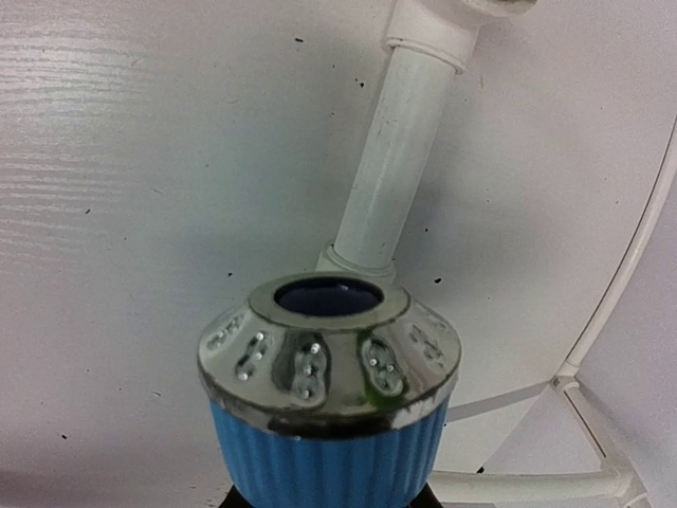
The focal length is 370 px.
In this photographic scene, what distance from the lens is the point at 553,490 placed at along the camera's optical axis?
0.751ft

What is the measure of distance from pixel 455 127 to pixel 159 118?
5.22 inches

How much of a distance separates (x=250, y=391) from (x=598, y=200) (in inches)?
12.44

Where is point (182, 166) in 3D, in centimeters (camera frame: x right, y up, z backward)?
(-5.6, 3.3, -12.7)

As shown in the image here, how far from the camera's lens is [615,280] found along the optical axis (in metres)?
0.349

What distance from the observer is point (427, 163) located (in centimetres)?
16.8

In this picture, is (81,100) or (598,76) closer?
(81,100)

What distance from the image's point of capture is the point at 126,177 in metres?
0.120

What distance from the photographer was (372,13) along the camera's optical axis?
0.405ft

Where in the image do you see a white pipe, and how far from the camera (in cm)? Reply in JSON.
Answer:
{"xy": [397, 159], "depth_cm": 13.2}

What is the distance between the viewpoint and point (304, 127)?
13.8 centimetres

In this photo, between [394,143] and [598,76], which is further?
[598,76]

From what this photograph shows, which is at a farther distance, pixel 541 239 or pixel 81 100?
pixel 541 239

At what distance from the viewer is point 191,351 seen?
0.552ft

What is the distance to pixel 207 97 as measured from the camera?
0.389ft

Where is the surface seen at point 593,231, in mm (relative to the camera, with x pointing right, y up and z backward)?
(238, 22, -270)

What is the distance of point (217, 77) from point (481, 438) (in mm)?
468

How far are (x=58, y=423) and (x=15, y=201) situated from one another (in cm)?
13.5
